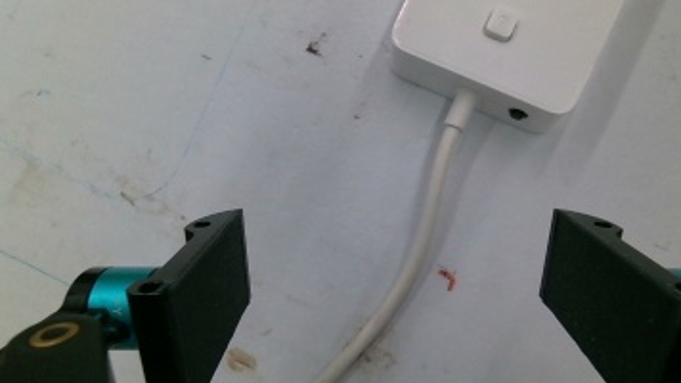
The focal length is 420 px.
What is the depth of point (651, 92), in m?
0.201
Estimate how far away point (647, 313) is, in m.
0.073
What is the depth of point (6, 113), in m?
0.230
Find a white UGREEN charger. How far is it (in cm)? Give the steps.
Position in the image: (513, 50)
Edges: (393, 66), (593, 66)
Span in the image = 593 - 393 = 200 px
Real span ≈ 8.7 cm
Distance from the camera = focal length × real span / span in the image = 420 × 8.7 / 200 = 18.3 cm
